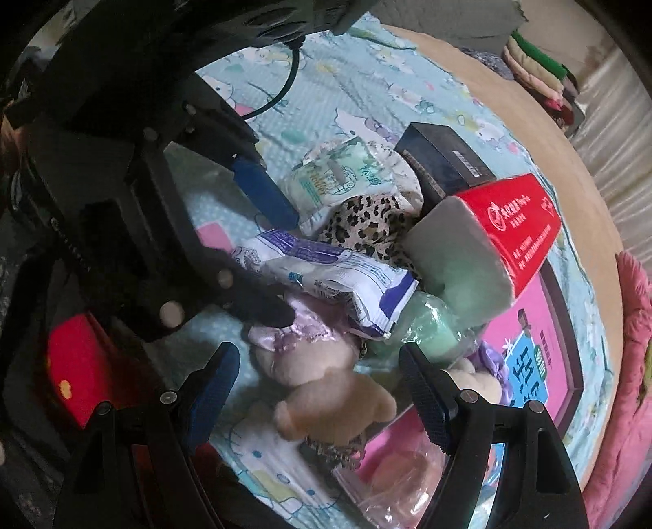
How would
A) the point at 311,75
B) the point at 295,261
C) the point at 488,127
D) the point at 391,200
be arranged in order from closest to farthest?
the point at 295,261
the point at 391,200
the point at 311,75
the point at 488,127

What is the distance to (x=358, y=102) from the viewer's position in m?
0.259

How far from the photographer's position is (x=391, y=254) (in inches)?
6.71

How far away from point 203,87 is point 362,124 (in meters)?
0.197

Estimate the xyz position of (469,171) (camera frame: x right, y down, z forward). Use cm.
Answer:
(12.1, -8.8, 16.7)

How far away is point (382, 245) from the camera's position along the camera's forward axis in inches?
6.39

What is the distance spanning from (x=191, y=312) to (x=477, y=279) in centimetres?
14.1

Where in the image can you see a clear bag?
(399, 472)

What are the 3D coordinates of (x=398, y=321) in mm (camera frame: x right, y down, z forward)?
(39, 22, 122)

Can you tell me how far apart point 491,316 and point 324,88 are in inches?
12.28

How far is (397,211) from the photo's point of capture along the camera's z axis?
16.2 centimetres

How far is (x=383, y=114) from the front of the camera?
0.264 metres

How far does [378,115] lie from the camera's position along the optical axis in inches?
10.26

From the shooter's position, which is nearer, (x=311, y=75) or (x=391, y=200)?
(x=391, y=200)

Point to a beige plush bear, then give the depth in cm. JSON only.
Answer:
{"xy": [334, 399], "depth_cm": 10.8}

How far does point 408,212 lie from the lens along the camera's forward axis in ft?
0.616

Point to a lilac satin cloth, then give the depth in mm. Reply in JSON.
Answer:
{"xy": [298, 326], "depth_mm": 128}

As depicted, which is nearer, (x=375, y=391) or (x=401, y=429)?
(x=375, y=391)

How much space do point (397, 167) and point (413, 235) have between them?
0.219 feet

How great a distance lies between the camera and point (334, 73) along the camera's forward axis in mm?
271
